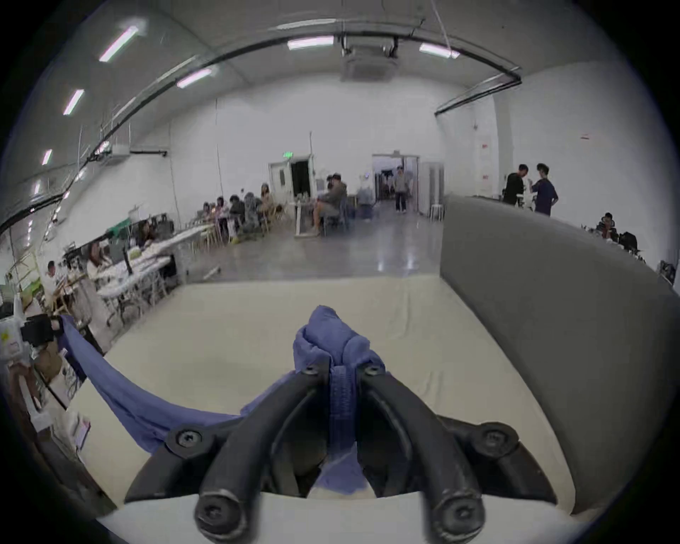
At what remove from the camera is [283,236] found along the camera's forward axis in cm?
458.2

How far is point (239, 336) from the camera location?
0.808 metres

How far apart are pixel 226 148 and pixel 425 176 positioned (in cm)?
695.0

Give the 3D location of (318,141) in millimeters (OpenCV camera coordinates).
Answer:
(-695, -4345, 5747)

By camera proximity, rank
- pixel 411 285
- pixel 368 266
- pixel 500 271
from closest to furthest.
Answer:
1. pixel 500 271
2. pixel 411 285
3. pixel 368 266

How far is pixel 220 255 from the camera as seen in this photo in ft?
12.294

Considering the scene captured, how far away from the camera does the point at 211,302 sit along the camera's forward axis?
1089 mm

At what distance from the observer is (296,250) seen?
11.747 ft

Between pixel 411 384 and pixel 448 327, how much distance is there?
0.348 m

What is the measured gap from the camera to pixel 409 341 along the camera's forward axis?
72.7cm

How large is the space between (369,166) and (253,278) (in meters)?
5.558

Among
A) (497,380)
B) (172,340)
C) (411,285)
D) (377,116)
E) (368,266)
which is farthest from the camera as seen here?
(377,116)

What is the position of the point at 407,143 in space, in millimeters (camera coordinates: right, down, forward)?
(2339, -4462, 5795)

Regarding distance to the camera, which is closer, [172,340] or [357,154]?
[172,340]

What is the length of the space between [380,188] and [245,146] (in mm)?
5116

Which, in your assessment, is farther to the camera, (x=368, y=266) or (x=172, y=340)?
(x=368, y=266)

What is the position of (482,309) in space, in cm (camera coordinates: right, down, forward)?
(63.0, 16.6, 73.5)

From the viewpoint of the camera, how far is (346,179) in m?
6.342

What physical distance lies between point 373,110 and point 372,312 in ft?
23.609

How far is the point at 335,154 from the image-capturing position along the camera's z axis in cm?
597.2

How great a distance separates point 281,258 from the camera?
3260 mm

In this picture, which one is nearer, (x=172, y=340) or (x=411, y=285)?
(x=172, y=340)

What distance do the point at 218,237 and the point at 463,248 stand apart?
5.464 meters
